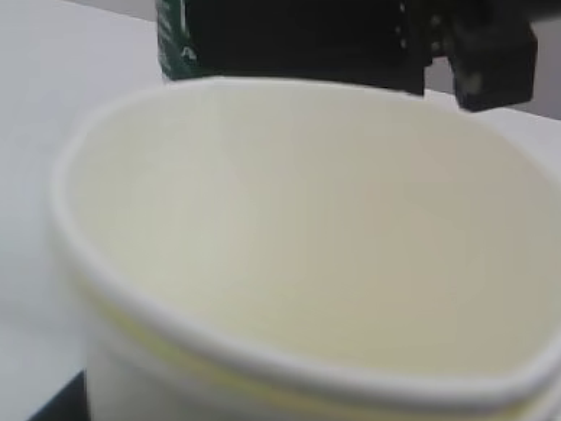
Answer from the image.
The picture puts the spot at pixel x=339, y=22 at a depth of 0.19 m.
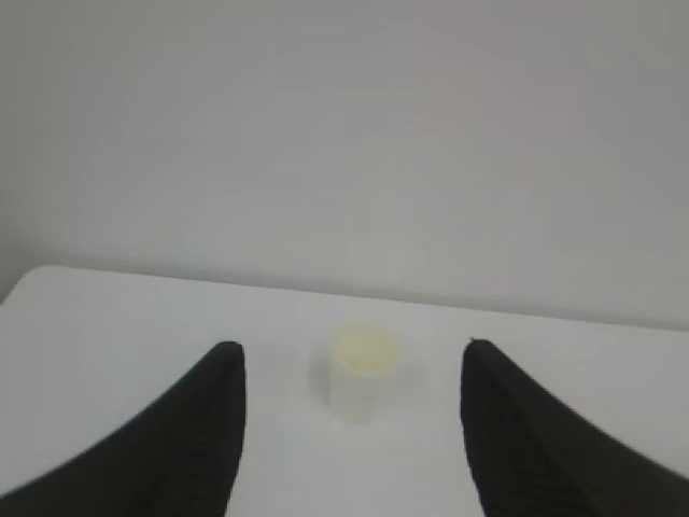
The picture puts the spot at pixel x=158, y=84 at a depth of 0.58 m.
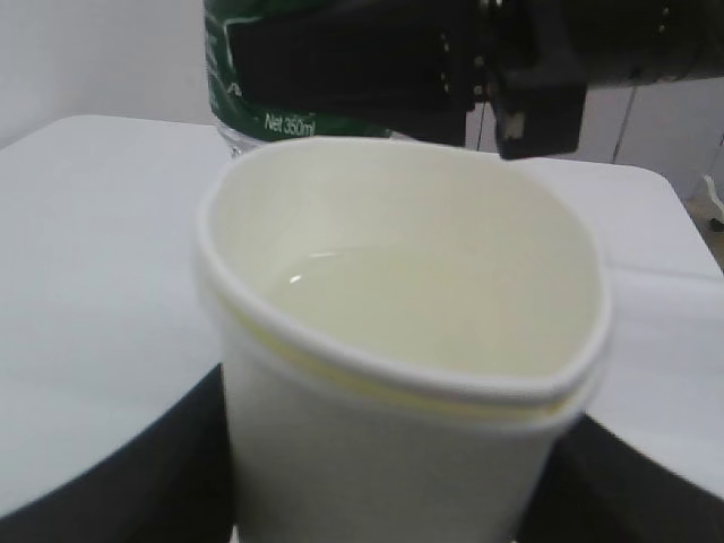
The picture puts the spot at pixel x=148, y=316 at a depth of 0.31 m.
